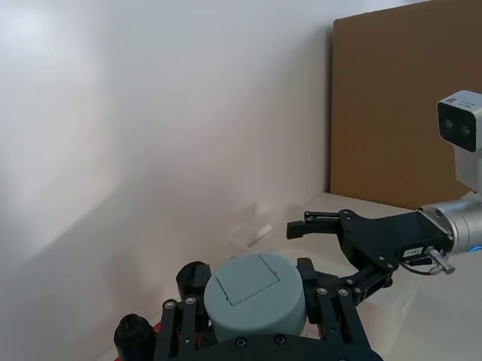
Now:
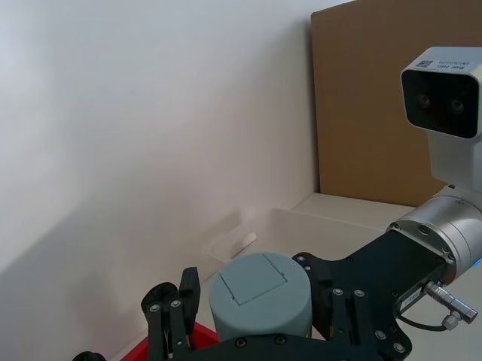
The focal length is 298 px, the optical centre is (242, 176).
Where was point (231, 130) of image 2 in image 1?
[253, 127]
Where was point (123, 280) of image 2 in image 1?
[150, 259]
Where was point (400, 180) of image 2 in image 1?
[408, 184]
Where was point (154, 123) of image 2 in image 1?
[187, 116]
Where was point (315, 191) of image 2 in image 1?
[325, 191]
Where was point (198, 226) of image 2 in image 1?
[218, 215]
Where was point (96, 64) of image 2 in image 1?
[142, 59]
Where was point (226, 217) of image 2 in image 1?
[243, 209]
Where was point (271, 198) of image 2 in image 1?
[284, 194]
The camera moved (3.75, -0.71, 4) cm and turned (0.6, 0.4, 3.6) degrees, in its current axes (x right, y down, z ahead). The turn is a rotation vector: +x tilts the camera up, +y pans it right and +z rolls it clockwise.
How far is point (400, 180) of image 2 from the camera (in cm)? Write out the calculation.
Match in image 1: (408, 184)
Lens distortion: small
Corrected for the turn = (408, 184) rotated by (-0.6, -0.4, -3.6) degrees = (406, 177)
Disparity in x = 406 - 400 = 6 px, too small to triangulate
Estimated depth: about 74.5 cm
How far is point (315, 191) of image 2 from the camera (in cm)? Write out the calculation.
Match in image 1: (325, 191)
Lens distortion: small
Corrected for the turn = (325, 191) rotated by (-0.6, -0.4, -3.6) degrees = (324, 189)
Disparity in x = 324 - 315 = 9 px, too small to triangulate
Estimated depth: about 94.0 cm
